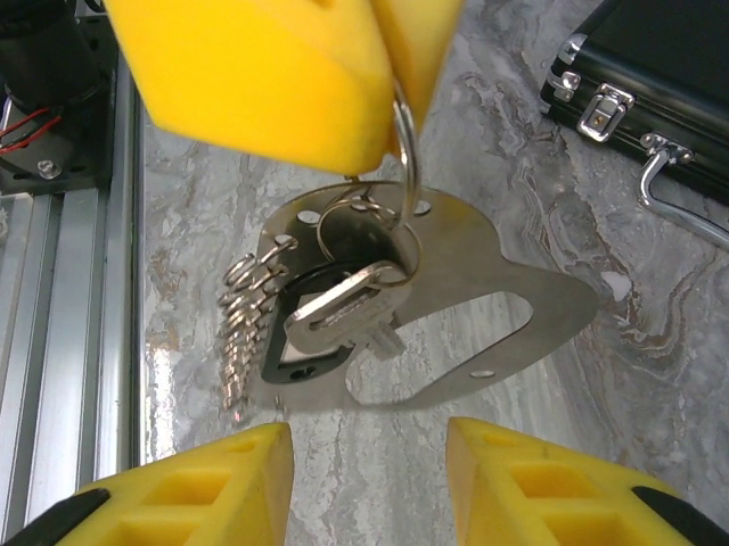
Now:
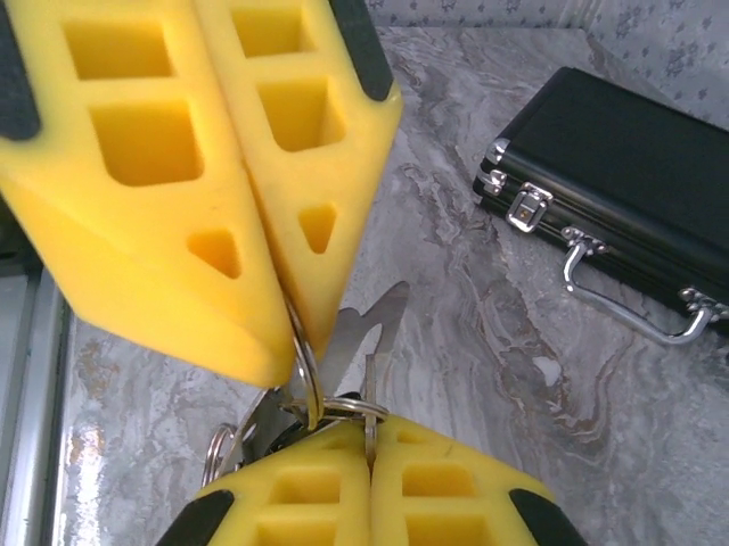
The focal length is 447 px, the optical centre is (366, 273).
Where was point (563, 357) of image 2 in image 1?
[634, 273]
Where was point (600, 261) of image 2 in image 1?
[683, 171]
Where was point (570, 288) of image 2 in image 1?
[646, 201]
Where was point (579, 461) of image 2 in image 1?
[646, 375]
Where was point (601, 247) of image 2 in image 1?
[687, 155]
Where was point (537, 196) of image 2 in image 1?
[615, 99]
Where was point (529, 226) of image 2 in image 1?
[602, 135]
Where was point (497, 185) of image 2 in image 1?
[569, 90]
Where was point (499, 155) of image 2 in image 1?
[574, 53]
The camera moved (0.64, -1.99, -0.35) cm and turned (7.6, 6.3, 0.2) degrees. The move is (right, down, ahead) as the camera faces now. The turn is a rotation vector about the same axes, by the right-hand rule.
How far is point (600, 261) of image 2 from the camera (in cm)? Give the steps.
Same point in image 1: (683, 171)
Lens distortion: small
With the camera's turn undone = (683, 171) rotated by (-7.6, -6.3, -0.2) degrees = (609, 236)
Shift in y = 236 - 261 = -25 px
Pixels from centre = 236 - 273 = -37 px
Depth = (focal length * move down - pixels from centre * move ahead) / shift = (447 * (-1.99) - (-37) * (-0.35)) / (-25) = (-889.53 - 12.95) / (-25) = -902.48 / (-25) = 36.1 cm
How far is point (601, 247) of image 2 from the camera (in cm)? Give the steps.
Same point in image 1: (687, 155)
Lens distortion: small
With the camera's turn undone = (687, 155) rotated by (-7.6, -6.3, -0.2) degrees = (611, 221)
Shift in y = 221 - 247 = -26 px
Pixels from centre = 221 - 273 = -52 px
Depth = (focal length * move down - pixels from centre * move ahead) / shift = (447 * (-1.99) - (-52) * (-0.35)) / (-26) = (-889.53 - 18.2) / (-26) = -907.73 / (-26) = 34.9 cm
